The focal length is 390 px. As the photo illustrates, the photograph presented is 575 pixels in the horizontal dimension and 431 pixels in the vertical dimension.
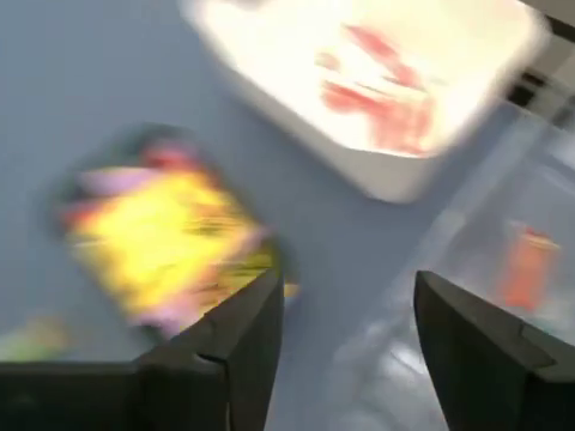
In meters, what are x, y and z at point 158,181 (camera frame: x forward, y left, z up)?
(0.259, 0.083, 0.022)

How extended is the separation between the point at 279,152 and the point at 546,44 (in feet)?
0.766

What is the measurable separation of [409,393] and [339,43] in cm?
27.2

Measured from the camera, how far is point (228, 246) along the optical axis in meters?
0.238

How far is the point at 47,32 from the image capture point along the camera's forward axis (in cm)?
38.7

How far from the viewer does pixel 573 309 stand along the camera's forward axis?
0.745 ft

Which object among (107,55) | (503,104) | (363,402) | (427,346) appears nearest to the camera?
(427,346)

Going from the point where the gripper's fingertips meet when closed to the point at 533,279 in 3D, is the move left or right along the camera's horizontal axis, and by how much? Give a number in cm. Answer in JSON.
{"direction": "right", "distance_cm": 13.0}

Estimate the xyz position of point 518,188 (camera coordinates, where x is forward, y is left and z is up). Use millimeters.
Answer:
(263, -164, 19)

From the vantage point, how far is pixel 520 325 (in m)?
0.070

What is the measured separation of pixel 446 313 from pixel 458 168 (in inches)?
8.77

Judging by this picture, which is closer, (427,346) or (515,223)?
(427,346)

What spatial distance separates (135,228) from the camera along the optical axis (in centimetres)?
24.0

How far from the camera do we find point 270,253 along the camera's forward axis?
23.9 cm

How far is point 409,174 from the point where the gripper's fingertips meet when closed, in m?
0.136

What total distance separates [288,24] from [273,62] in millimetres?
36

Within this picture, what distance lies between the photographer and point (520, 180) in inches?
10.45

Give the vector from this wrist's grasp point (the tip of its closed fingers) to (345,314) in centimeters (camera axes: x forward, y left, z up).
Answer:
(14.3, -1.9, -4.5)

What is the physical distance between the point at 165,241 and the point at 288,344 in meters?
0.100

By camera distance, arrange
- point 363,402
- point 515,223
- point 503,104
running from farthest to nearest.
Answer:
point 503,104 → point 515,223 → point 363,402

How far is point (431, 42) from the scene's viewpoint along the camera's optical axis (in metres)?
0.291

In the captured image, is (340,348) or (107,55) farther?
(107,55)

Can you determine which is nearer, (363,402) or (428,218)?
(363,402)

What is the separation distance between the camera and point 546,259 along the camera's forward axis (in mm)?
232

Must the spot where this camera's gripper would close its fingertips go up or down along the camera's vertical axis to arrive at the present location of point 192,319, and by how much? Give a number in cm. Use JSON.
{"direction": "down", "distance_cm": 3.8}

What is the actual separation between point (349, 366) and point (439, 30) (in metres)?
0.247

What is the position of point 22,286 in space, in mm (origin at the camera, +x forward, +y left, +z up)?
(291, 189, -51)
